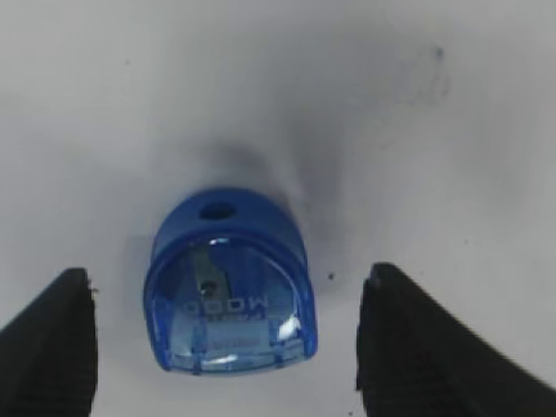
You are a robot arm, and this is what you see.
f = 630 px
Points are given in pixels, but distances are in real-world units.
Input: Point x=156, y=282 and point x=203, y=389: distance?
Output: 4.8 centimetres
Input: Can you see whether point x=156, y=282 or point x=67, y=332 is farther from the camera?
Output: point x=156, y=282
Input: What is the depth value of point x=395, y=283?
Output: 11.0 centimetres
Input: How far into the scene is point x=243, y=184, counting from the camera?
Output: 14.1 centimetres
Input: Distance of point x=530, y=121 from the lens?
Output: 13.7 centimetres
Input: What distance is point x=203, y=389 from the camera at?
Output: 16.8 centimetres
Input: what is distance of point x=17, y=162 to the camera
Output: 13.5 centimetres
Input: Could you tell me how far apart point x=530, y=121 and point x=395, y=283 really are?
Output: 5.3 centimetres
